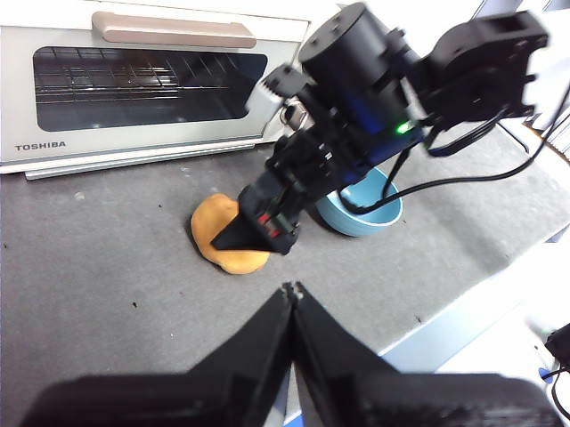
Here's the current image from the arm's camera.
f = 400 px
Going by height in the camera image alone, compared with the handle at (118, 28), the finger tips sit lower.
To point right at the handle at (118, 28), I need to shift 13 cm to the left and 9 cm up.
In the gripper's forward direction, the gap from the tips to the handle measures 22 cm.
